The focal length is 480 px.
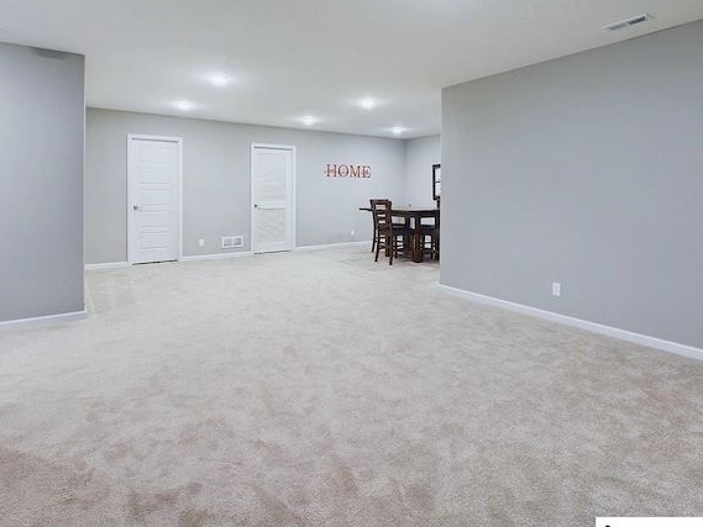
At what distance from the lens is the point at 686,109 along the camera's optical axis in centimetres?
343

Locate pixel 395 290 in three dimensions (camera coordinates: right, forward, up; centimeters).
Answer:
(54, 577, -33)

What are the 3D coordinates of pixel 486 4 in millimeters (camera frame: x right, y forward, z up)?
(896, 3149, 1726)

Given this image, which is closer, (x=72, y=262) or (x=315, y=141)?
(x=72, y=262)

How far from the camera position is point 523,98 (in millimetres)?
4659

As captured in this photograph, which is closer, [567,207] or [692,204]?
[692,204]

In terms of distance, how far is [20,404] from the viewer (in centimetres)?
262

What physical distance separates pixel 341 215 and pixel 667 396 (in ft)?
25.1

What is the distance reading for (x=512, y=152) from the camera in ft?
15.8

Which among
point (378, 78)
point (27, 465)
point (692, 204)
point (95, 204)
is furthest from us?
point (95, 204)

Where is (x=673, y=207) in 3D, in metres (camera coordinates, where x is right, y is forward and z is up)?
(2.40, 3.54, 0.41)

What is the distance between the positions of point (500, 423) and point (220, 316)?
2950mm

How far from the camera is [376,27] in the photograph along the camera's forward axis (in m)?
3.61

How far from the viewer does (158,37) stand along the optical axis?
3.87 metres

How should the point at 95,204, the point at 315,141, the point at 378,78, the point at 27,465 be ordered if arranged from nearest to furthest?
the point at 27,465
the point at 378,78
the point at 95,204
the point at 315,141

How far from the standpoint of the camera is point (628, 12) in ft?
10.6

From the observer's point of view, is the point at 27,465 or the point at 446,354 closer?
the point at 27,465

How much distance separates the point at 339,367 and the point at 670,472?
1884mm

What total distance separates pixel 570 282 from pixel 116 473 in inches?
151

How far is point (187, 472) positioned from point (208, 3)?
9.44 feet

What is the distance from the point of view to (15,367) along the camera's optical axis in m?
3.20

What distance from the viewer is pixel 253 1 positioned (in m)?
3.14

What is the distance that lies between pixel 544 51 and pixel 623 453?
3.38 meters
